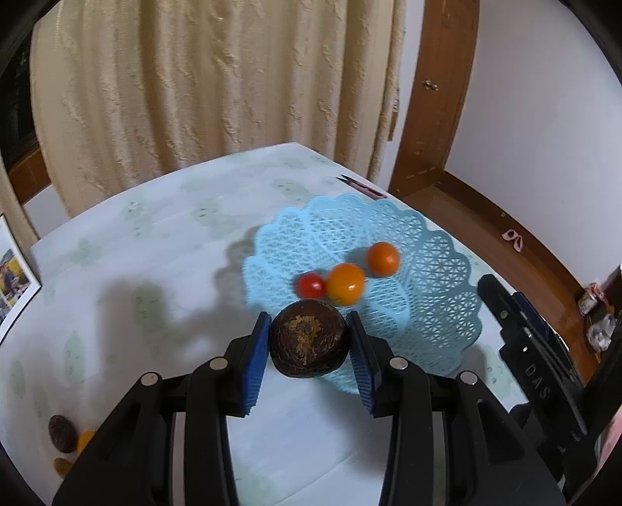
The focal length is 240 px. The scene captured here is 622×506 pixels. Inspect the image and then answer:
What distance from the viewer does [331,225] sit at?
0.270 m

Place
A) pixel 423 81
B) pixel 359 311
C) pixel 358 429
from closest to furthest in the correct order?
1. pixel 358 429
2. pixel 359 311
3. pixel 423 81

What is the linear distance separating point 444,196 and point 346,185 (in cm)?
211.5

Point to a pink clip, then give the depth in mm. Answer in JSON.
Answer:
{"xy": [365, 188], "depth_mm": 389}

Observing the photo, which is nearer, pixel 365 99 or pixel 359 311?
pixel 359 311

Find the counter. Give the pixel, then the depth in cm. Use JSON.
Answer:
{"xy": [156, 272], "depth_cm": 23.9}

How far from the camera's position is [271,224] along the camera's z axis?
22.3 centimetres

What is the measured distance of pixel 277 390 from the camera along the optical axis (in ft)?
0.555

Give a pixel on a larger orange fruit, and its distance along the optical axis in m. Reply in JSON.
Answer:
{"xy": [345, 288], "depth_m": 0.209}

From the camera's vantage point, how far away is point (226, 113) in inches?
20.00

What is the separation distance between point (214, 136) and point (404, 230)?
57.5 cm

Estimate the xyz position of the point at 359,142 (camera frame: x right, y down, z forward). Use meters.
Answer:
(0.200, -0.448, 0.850)

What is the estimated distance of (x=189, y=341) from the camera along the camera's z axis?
0.623 ft

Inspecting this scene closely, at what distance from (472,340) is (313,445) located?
14.6 centimetres

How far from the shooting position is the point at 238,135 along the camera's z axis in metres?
0.568

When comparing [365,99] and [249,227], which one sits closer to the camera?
[249,227]

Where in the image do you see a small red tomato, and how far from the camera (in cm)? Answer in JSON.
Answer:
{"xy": [311, 285], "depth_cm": 21.8}

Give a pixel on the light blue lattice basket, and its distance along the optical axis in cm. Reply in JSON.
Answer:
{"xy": [435, 311], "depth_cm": 20.9}

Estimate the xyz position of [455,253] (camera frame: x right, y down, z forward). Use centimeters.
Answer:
(15.4, -0.4, 22.0)

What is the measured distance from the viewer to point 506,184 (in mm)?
1580

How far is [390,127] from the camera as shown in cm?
111.2

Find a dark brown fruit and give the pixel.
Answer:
(61, 433)

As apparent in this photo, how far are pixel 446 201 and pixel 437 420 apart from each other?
7.441ft
